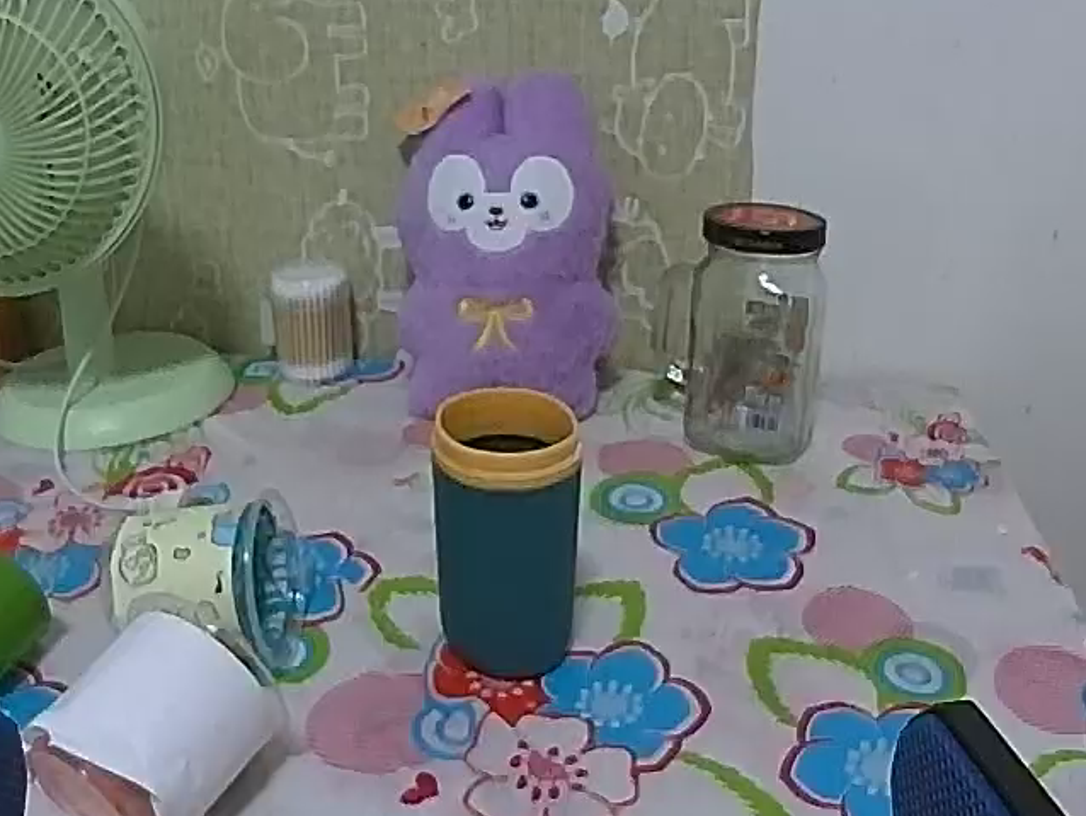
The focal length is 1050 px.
Input: How wide is the teal cup, so I know how far to open the claw?
A: 0.031 m B: 0.057 m
Output: B
Input: depth of the teal cup
A: 0.408 m B: 1.236 m C: 0.710 m D: 0.235 m
Output: A
